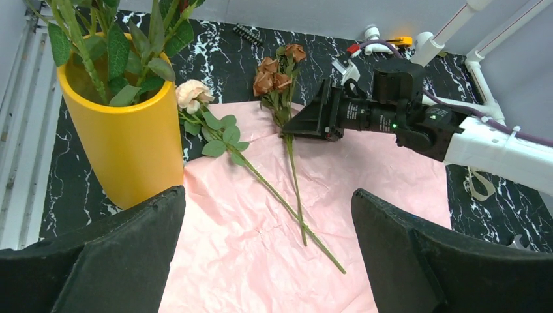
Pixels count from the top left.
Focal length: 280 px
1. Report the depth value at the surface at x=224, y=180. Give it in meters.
0.506 meters.
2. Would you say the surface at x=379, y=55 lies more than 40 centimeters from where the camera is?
Yes.
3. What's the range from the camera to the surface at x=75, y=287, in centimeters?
6.7 centimeters.
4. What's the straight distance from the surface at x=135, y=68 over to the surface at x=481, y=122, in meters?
0.444 meters.
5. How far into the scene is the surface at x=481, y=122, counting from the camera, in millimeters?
395 millimeters.
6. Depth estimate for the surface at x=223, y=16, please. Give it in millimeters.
657 millimeters.
